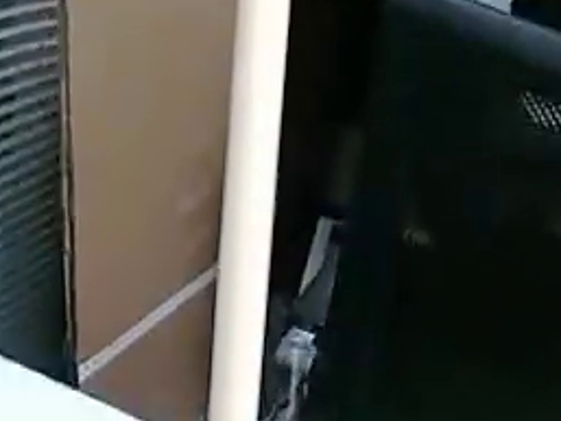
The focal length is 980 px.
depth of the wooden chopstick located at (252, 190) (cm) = 13.1
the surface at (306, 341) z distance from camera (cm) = 75.2
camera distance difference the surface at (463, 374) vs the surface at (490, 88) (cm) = 13.0
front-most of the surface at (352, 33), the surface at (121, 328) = surface at (121, 328)
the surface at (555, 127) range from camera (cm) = 49.0
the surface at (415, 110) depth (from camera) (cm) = 54.1
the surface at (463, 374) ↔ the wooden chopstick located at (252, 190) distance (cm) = 52.7
